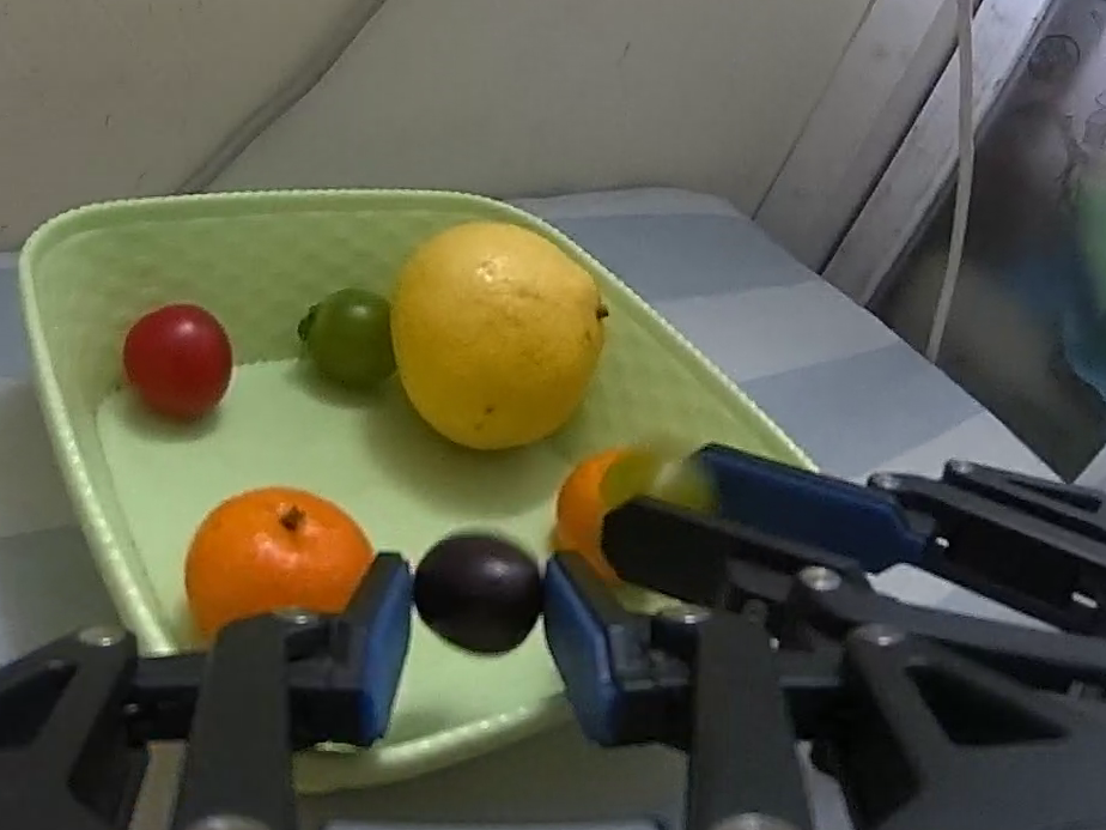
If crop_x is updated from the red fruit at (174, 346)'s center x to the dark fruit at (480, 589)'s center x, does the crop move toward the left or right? right
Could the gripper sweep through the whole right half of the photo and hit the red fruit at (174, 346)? no
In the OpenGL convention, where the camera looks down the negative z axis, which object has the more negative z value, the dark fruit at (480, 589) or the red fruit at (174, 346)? the red fruit
